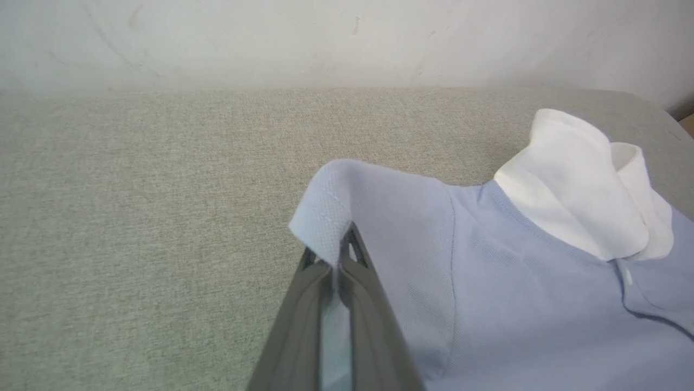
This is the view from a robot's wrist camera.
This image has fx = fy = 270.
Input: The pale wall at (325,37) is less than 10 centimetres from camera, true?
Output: Nope
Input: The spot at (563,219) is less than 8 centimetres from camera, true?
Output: Nope
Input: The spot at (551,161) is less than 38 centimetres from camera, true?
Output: Yep
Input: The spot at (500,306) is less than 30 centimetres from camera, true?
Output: Yep
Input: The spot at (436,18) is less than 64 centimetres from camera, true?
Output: Yep
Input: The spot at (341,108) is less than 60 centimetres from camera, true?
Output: Yep
